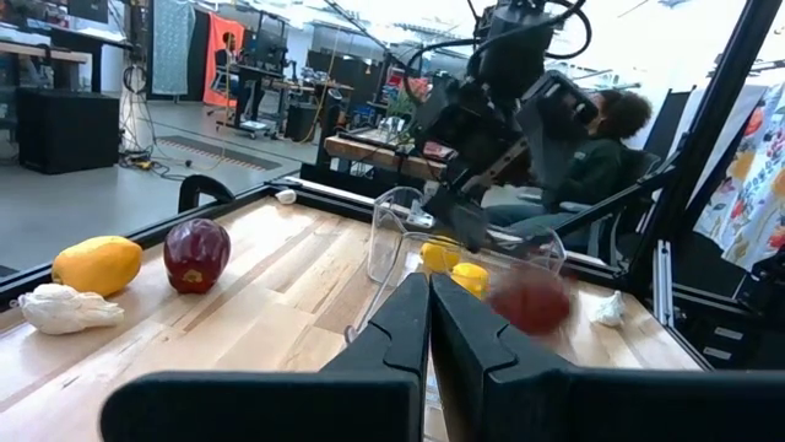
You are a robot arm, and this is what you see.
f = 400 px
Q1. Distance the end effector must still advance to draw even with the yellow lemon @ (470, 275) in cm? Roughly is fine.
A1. The yellow lemon @ (470, 275) is 39 centimetres ahead.

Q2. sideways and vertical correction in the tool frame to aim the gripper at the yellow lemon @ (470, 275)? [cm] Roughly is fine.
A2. It's 9 centimetres to the right and 19 centimetres down.

